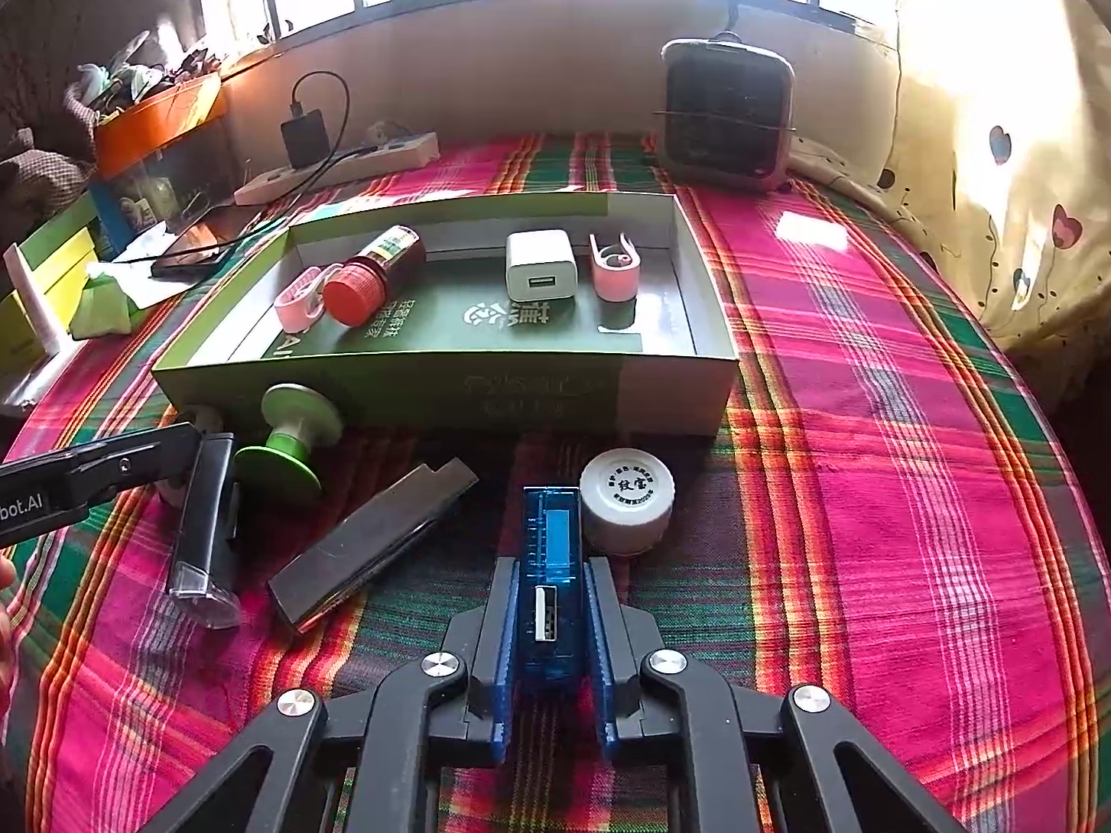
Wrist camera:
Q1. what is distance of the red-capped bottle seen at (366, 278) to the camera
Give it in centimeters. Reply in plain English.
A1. The red-capped bottle seen at (366, 278) lies at roughly 19.8 centimeters from the camera.

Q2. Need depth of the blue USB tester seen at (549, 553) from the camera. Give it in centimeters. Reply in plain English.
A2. The z-distance from the camera to the blue USB tester seen at (549, 553) is 11.3 centimeters.

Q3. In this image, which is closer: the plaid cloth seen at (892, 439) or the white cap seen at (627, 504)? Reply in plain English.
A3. From the camera's viewpoint, the closer of the plaid cloth seen at (892, 439) and the white cap seen at (627, 504) is the white cap.

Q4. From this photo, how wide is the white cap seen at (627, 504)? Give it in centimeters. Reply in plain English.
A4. The real-world width of the white cap seen at (627, 504) is close to 2.5 centimeters.

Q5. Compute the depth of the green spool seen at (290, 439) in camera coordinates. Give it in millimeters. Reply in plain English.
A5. In this image, the depth of the green spool seen at (290, 439) is roughly 141 millimeters.

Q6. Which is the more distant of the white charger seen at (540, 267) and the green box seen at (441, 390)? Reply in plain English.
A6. Between the white charger seen at (540, 267) and the green box seen at (441, 390), the greater distance from the camera belongs to the white charger.

